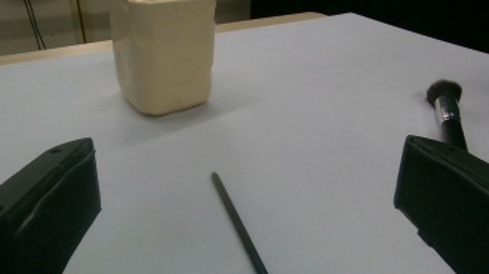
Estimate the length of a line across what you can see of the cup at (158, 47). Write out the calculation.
True size ≈ 9.2 cm
Edges: (114, 50), (212, 45)
Size in the image = √((212 − 114)² + (50 − 45)²) = 98 px
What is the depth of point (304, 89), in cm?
38.2
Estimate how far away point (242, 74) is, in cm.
40.9
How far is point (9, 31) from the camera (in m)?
1.259
